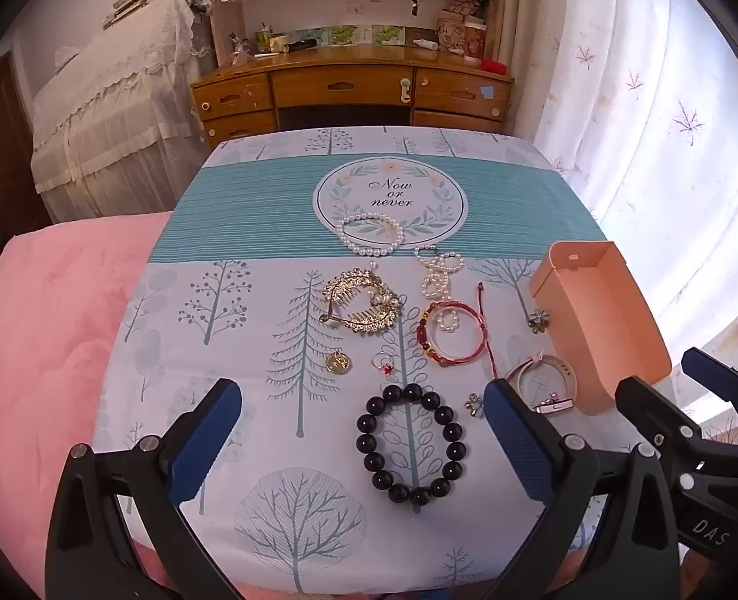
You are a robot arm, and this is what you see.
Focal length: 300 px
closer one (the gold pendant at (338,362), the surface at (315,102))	gold pendant at (338,362)
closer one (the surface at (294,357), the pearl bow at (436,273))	surface at (294,357)
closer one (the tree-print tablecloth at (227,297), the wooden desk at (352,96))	tree-print tablecloth
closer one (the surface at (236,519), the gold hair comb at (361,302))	surface at (236,519)
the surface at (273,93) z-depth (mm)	821
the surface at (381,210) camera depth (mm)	354
